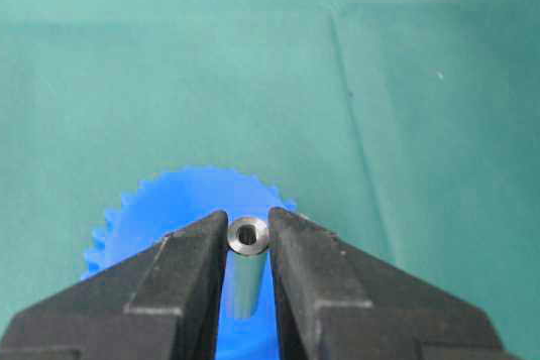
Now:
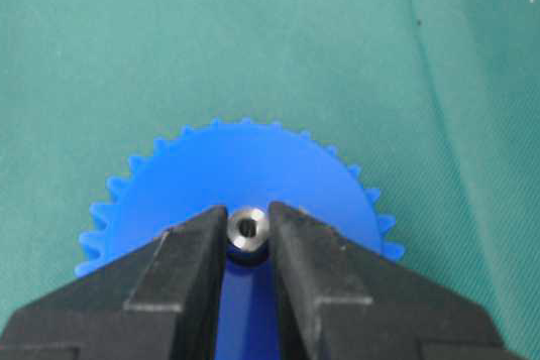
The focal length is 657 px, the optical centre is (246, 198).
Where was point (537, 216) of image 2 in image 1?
[438, 243]
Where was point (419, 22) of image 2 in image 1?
[351, 94]
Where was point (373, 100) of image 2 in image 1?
[313, 154]
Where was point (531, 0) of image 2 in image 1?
[440, 76]
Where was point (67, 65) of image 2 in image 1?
[73, 127]
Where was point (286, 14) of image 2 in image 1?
[246, 88]
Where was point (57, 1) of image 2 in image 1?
[66, 77]
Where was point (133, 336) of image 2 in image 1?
on the gripper
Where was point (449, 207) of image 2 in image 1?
[370, 236]
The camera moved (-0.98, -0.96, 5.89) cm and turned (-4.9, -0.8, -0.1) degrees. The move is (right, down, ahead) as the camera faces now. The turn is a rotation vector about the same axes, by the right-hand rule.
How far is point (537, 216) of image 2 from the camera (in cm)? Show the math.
In image 1: (438, 243)
Lens distortion: small
Corrected for the turn = (438, 243) rotated by (4.9, 0.8, 0.1) degrees = (448, 187)
Parallax in x = 448 - 537 = -89 px
Pixels from centre = 448 - 246 = 202 px
Depth = (focal length · move right - pixels from centre · move ahead) / parallax = (657 · (-0.98) - 202 · 5.89) / (-89) = (-643.86 - 1189.78) / (-89) = -1833.64 / (-89) = 20.6 cm
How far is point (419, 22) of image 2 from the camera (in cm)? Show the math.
In image 1: (351, 94)
Lens distortion: small
Corrected for the turn = (351, 94) rotated by (4.9, 0.8, 0.1) degrees = (363, 35)
Parallax in x = 363 - 419 = -56 px
Pixels from centre = 363 - 246 = 117 px
Depth = (focal length · move right - pixels from centre · move ahead) / parallax = (657 · (-0.98) - 117 · 5.89) / (-56) = (-643.86 - 689.13) / (-56) = -1332.99 / (-56) = 23.8 cm
